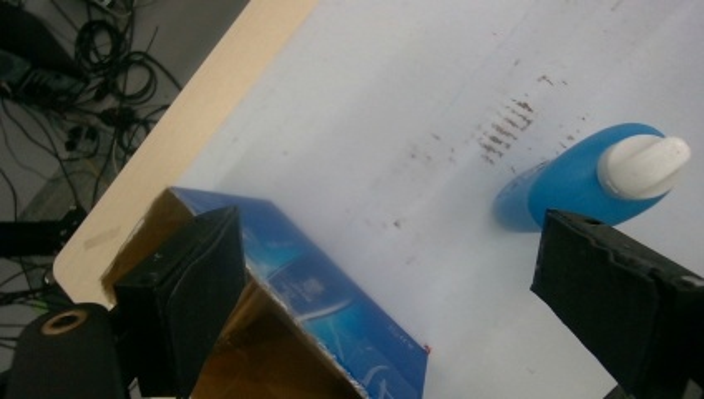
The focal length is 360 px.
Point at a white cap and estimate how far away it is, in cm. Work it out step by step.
Location: (641, 162)
Endpoints: (644, 135), (644, 198)
Span in the image = 198 - 135 = 63 px
Physical span ~ 3.2 cm
Distance from the camera = focal length * physical span / span in the image = 360 * 3.2 / 63 = 18.3 cm
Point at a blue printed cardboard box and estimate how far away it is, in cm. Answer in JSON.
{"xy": [371, 354], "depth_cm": 27.7}
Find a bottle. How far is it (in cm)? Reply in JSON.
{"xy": [610, 178], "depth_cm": 18.8}
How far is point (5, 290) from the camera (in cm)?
127.9
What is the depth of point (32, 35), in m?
1.243
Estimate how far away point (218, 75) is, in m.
0.473
